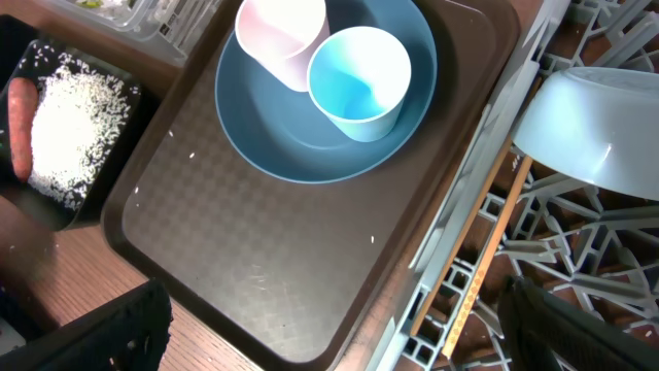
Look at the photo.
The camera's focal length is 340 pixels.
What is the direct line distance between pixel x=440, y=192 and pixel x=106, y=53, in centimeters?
43.6 centimeters
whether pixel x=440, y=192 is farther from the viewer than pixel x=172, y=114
No
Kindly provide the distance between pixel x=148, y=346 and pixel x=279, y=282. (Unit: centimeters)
23.9 centimeters
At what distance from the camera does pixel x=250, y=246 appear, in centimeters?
33.2 centimeters
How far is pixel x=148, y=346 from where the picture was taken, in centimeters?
8.7 centimeters
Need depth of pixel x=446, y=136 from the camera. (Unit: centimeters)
30.7 centimeters
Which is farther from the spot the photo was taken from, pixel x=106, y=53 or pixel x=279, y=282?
Pixel x=106, y=53
